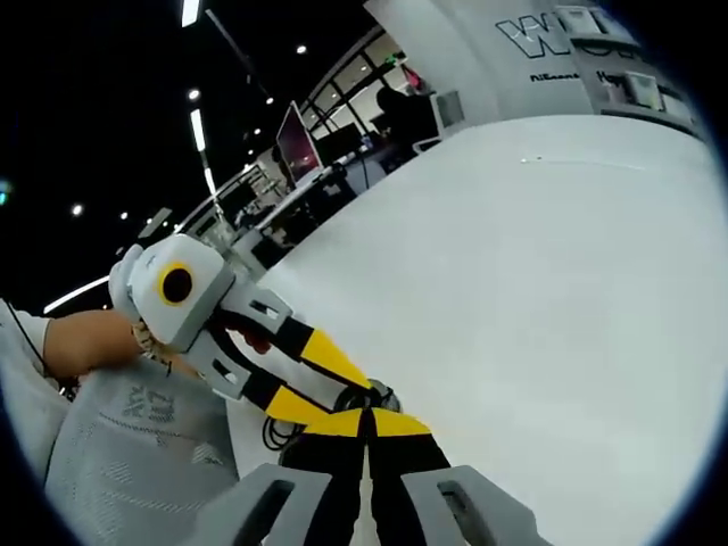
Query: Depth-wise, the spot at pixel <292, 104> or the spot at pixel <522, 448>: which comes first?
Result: The spot at pixel <522, 448>
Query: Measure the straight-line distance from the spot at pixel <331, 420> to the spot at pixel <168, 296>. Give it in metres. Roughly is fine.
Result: 0.12 m
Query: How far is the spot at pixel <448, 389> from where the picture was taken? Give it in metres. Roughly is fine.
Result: 0.13 m
